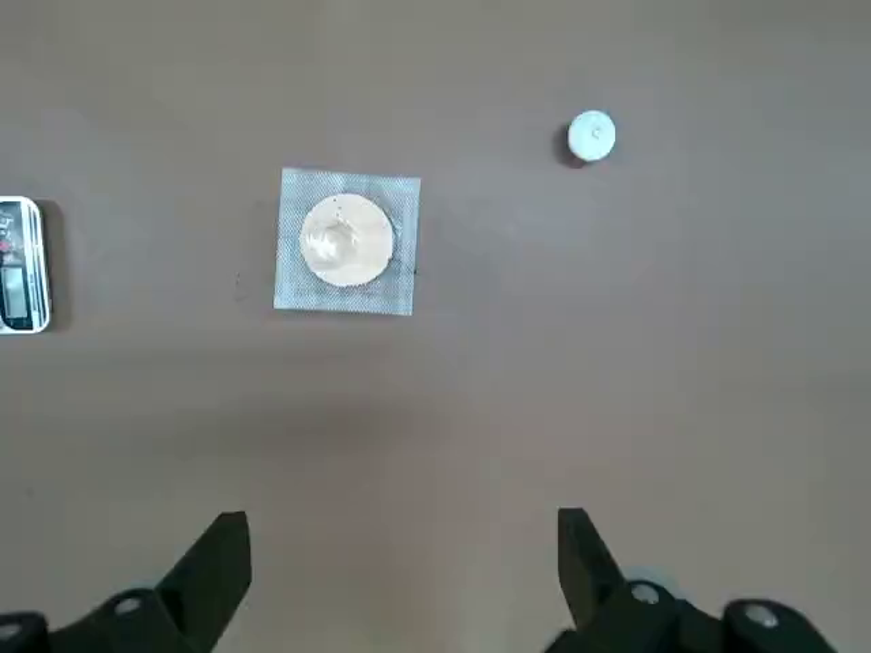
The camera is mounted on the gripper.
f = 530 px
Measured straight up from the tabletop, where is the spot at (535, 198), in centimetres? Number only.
0.0
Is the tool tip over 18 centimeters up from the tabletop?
Yep.
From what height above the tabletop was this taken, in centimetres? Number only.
60.8
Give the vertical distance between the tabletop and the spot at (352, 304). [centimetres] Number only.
11.9
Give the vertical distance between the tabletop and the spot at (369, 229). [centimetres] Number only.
12.5
